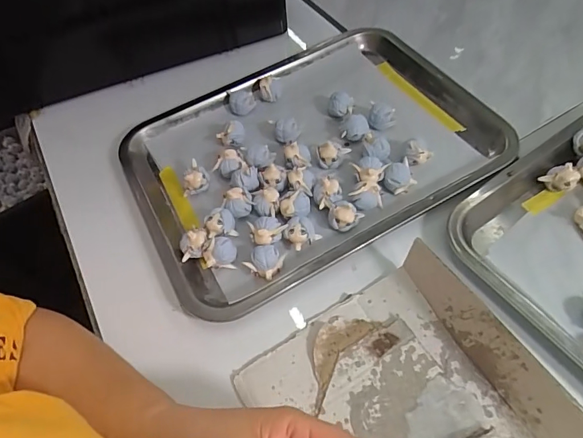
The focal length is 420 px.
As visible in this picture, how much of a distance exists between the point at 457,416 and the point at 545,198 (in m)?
0.219

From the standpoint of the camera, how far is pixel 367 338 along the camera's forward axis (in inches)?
13.00

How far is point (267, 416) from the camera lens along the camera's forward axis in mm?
236

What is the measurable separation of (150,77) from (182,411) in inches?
17.28

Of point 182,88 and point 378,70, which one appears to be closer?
point 378,70

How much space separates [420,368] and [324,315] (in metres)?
0.083

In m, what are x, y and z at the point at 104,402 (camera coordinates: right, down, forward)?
(-0.118, 0.116, 0.269)

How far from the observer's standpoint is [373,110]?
44.2cm

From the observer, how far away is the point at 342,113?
45.7cm

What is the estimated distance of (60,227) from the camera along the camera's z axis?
43.6 centimetres

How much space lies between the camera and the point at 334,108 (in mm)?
457

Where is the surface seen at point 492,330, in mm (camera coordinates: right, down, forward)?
(136, 76, 287)

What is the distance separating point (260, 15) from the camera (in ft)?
1.889

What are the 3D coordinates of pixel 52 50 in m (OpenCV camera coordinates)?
(-0.269, -0.189, 0.475)

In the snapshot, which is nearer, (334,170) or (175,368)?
(175,368)

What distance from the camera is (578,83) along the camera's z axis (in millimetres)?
476

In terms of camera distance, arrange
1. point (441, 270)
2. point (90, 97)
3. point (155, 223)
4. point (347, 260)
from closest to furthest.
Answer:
1. point (441, 270)
2. point (347, 260)
3. point (155, 223)
4. point (90, 97)

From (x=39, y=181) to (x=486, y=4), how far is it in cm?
88.2

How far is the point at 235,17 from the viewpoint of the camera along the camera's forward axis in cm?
56.4

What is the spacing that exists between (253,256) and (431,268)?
0.475 ft

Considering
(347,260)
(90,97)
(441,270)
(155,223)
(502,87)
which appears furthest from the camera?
(90,97)

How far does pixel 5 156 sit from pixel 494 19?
0.999 meters

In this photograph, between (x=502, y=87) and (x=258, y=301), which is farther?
(x=502, y=87)
